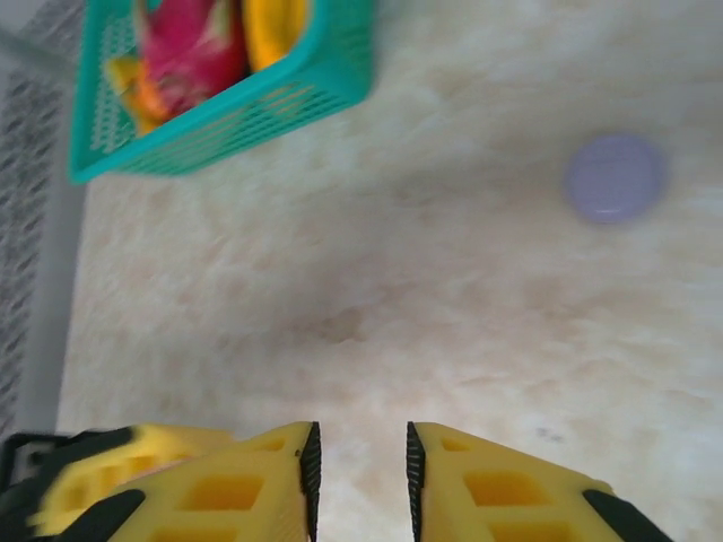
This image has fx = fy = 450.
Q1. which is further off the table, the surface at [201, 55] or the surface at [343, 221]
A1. It's the surface at [201, 55].

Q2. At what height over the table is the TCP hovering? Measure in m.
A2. The tips are 0.20 m up.

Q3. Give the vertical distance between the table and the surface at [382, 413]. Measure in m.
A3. It's 0.00 m up.

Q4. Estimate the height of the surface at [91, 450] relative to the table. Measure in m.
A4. It's 0.20 m up.

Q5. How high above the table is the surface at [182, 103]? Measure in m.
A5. Its height is 0.07 m.

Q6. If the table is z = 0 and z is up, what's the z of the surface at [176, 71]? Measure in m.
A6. Its height is 0.08 m.

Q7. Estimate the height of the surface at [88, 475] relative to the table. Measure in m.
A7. It's 0.20 m up.

